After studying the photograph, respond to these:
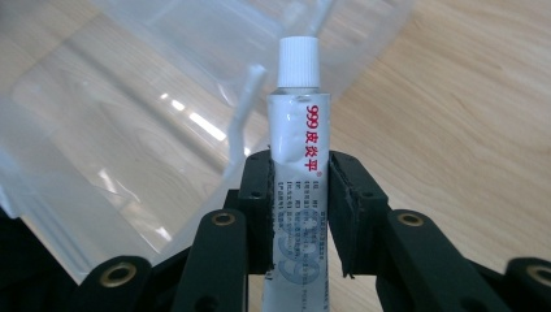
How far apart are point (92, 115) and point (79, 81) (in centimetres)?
5.0

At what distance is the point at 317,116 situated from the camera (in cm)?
9.1

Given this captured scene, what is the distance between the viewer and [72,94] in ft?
1.01

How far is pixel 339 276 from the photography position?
0.765ft

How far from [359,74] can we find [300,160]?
0.24 m

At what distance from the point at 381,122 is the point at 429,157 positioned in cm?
5.5

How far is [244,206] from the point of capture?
7.5cm

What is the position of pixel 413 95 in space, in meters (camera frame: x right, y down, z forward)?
(0.142, -0.062, 0.288)

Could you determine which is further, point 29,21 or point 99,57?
point 29,21

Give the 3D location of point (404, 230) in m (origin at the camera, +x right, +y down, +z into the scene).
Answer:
(0.030, 0.018, 0.066)

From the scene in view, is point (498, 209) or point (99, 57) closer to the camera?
point (498, 209)

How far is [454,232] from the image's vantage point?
9.42 inches

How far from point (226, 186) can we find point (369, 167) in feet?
0.44

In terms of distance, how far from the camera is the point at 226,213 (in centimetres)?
7.4

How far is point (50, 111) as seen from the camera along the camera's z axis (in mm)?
303

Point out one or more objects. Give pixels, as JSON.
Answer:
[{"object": "clear box", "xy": [130, 130]}]

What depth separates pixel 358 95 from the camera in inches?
11.46

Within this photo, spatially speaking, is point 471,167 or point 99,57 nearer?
point 471,167
